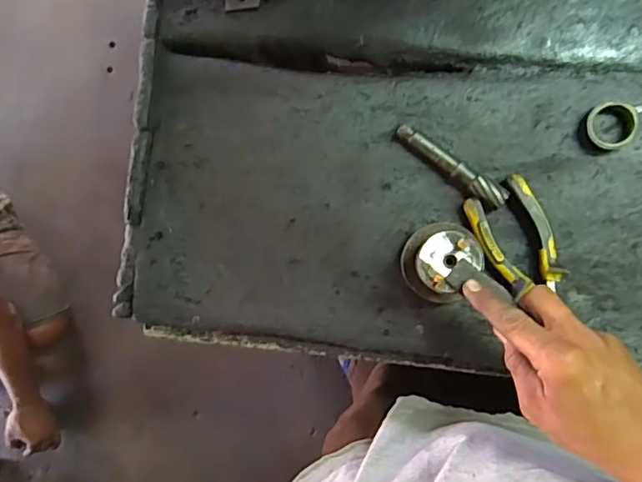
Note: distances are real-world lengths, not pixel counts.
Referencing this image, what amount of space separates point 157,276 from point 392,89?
294 millimetres

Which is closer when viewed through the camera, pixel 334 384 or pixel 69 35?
pixel 334 384

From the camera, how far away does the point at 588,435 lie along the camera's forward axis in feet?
1.157

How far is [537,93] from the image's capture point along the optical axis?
504mm

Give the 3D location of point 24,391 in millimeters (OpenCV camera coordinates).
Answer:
(-723, 367, 1315)

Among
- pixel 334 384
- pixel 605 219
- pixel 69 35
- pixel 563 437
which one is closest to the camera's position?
pixel 563 437

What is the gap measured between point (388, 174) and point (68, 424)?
52.53 inches

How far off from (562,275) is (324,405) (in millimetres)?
937

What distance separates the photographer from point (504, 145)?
0.508 meters

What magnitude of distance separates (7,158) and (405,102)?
135.1 cm

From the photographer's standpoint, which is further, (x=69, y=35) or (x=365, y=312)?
(x=69, y=35)

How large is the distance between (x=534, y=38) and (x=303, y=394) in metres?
1.029

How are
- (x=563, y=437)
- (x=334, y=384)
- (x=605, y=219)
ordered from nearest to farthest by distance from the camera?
(x=563, y=437)
(x=605, y=219)
(x=334, y=384)

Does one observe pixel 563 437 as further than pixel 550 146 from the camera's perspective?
No

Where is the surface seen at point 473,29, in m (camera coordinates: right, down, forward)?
(0.144, -0.198, 0.506)

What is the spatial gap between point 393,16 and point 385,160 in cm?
13.8

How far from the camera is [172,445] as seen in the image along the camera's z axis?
143.8 centimetres

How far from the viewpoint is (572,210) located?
0.505 m

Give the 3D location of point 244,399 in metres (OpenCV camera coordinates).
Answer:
(-0.195, 0.404, 1.378)

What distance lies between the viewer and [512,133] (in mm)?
506

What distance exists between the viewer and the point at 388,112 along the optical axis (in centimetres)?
51.9

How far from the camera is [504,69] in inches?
19.97

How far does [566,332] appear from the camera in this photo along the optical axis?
1.232 feet
